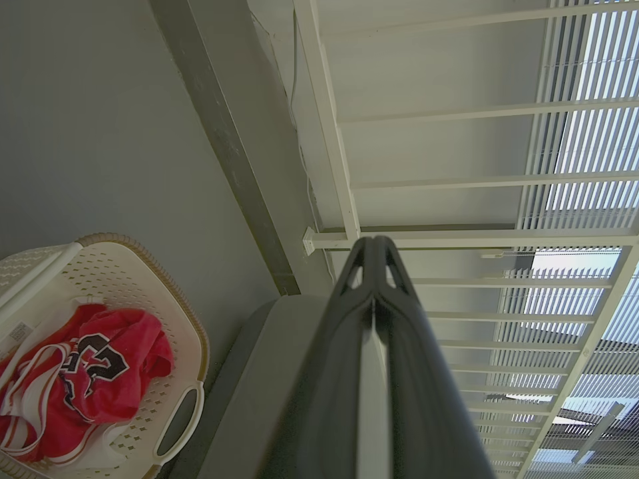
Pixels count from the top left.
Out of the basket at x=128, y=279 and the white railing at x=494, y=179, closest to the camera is the basket.
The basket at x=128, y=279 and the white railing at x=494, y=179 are 80.7 centimeters apart.
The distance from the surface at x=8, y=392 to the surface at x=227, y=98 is 57.5 centimeters.
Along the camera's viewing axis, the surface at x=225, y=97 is 68.4 centimeters out.
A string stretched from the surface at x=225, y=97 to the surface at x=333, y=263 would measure 84.0 centimeters.
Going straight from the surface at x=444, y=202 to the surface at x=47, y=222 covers 105.9 centimeters.
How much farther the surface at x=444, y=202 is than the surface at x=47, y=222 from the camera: 68.4 centimeters.
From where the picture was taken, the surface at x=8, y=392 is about 37.6 centimeters away.
